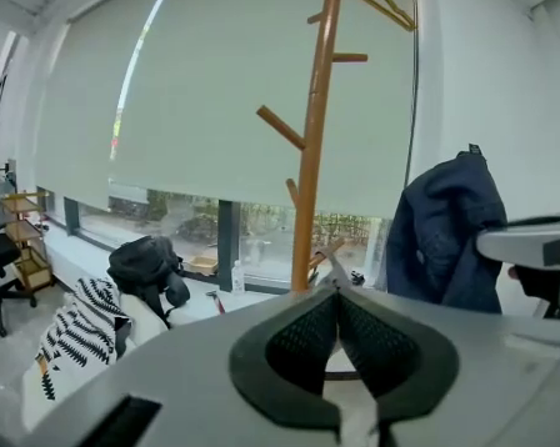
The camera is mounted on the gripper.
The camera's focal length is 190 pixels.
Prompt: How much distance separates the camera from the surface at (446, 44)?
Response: From the lens, the surface at (446, 44) is about 39.6 centimetres away.

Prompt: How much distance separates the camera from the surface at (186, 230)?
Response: From the lens, the surface at (186, 230) is about 137.0 centimetres away.

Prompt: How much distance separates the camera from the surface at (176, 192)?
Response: From the lens, the surface at (176, 192) is about 99.4 centimetres away.

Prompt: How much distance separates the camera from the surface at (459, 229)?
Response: From the lens, the surface at (459, 229) is about 13.3 centimetres away.

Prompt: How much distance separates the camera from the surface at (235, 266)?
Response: From the lens, the surface at (235, 266) is about 108.2 centimetres away.

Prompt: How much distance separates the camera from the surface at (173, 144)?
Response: From the lens, the surface at (173, 144) is about 93.3 centimetres away.

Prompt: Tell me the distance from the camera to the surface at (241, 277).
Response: The z-distance from the camera to the surface at (241, 277) is 109.2 centimetres.

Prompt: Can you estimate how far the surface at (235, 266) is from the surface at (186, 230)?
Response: The distance separating the surface at (186, 230) and the surface at (235, 266) is roughly 54.0 centimetres.

